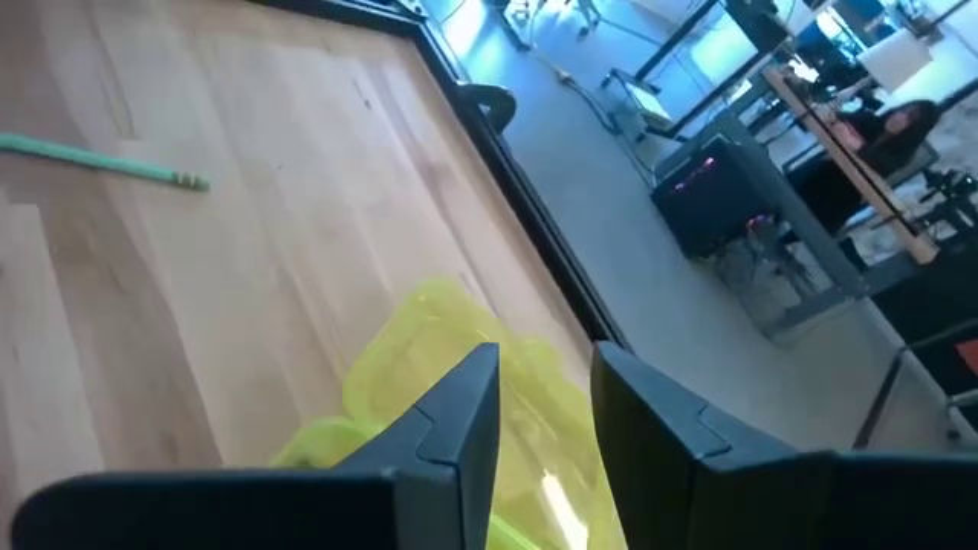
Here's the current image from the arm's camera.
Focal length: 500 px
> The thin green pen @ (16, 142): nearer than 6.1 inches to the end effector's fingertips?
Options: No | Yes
No
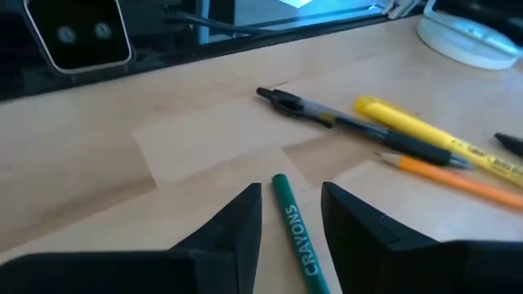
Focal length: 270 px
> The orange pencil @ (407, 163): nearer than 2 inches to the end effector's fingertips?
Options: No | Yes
No
